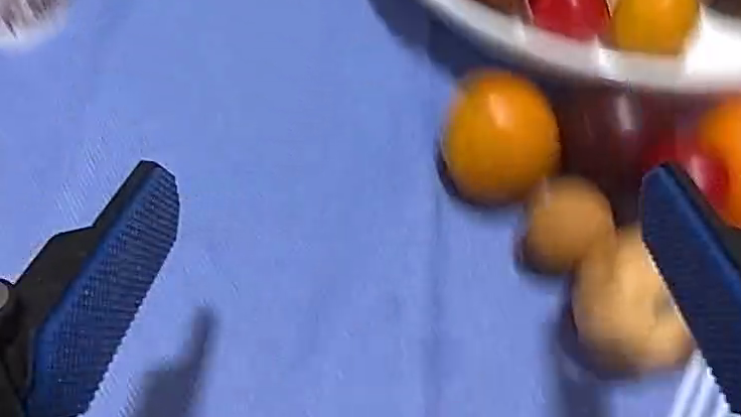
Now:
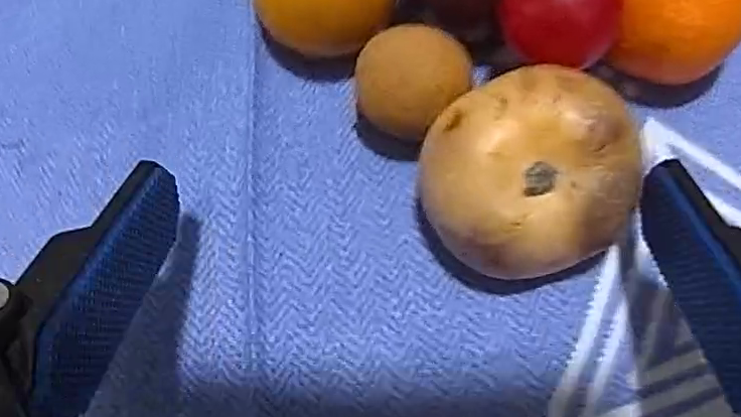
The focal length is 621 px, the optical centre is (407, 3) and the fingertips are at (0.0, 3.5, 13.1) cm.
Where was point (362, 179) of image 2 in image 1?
[524, 296]
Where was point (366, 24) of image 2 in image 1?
[533, 180]
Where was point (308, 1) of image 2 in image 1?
[494, 161]
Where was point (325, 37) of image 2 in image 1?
[503, 189]
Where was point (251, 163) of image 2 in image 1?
[431, 278]
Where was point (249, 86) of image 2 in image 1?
[429, 216]
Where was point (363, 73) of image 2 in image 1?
[535, 220]
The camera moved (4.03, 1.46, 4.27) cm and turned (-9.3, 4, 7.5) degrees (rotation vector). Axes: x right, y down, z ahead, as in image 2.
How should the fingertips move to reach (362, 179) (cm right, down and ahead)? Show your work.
Same point in image 1: (524, 296)
Lens distortion: too large to triangulate
Estimated depth ~ 14.1 cm
Right of the camera = (x - centre x) * depth / focal length = (362 - 407) * 14.1 / 621 = -1.0 cm
Down from the camera = (y - centre y) * depth / focal length = (179 - 3) * 14.1 / 621 = 4.0 cm
Offset = (right, down, depth) - fingertips = (-1.0, 4.0, 14.1) - (0.0, 3.5, 13.1) = (-1.0, 0.5, 1.0) cm
Between the fingers? maybe
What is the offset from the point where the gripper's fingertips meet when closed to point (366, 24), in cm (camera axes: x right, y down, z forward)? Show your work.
Same point in image 1: (533, 180)
Lens distortion: small
Without the rotation = (533, 180) rotated by (9.3, -4, -7.5) degrees = (500, 59)
Disparity in x = 500 - 366 = 134 px
Pixels from centre = 500 - 407 = 93 px
Depth = (focal length * move right - pixels from centre * move ahead) / disparity = (621 * 4.03 - 93 * 4.27) / 134 = (2502.63 - 397.11) / 134 = 2105.52 / 134 = 15.7 cm
Right of the camera = (x - centre x) * depth / focal length = (366 - 407) * 15.7 / 621 = -1.0 cm
Down from the camera = (y - centre y) * depth / focal length = (24 - 3) * 15.7 / 621 = 0.5 cm
Offset = (right, down, depth) - fingertips = (-1.0, 0.5, 15.7) - (0.0, 3.5, 13.1) = (-1.0, -3.0, 2.6) cm
Between the fingers? no
